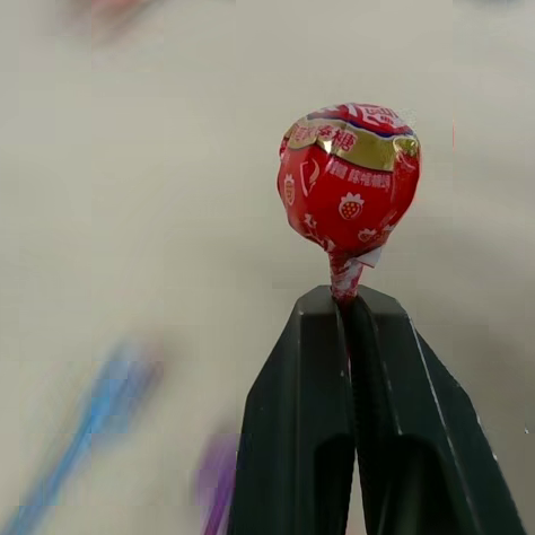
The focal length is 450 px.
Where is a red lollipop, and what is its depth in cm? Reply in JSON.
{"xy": [347, 175], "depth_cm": 7.5}
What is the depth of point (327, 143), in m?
0.076
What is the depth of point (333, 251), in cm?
8.1
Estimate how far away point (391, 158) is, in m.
0.077
